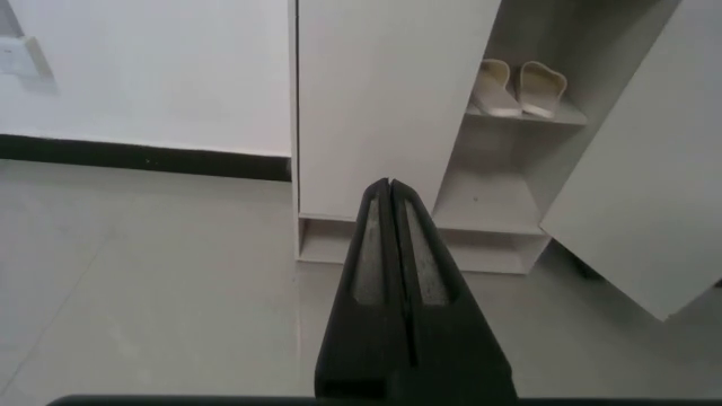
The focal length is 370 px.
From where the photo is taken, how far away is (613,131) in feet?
1.882

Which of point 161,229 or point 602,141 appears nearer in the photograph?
point 602,141

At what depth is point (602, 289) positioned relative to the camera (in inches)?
33.16

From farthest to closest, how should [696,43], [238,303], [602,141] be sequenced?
[238,303], [602,141], [696,43]

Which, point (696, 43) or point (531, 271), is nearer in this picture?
point (696, 43)

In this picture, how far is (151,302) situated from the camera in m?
0.701

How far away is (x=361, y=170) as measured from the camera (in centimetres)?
61.8

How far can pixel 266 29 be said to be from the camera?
73.1 cm

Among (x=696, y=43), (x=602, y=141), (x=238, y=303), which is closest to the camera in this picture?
(x=696, y=43)

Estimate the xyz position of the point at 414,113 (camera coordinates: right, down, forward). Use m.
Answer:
(0.081, -0.137, 0.549)

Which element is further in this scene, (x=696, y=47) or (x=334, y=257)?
(x=334, y=257)

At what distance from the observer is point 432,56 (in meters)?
0.492

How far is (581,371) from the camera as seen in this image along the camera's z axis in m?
0.702

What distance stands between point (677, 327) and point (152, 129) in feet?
4.126

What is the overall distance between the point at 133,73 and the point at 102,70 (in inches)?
2.57

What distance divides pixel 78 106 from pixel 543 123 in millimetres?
1031

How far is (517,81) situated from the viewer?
70.1cm

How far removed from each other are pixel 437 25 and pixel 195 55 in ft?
1.760

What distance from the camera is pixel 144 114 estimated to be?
85.4cm

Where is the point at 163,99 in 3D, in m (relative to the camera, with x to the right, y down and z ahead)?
(-0.439, -0.239, 0.830)

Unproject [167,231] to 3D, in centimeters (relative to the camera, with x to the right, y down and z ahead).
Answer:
(-42.6, 5.6, 82.4)

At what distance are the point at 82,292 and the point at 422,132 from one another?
693 millimetres

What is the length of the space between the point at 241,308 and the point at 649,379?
2.598 feet
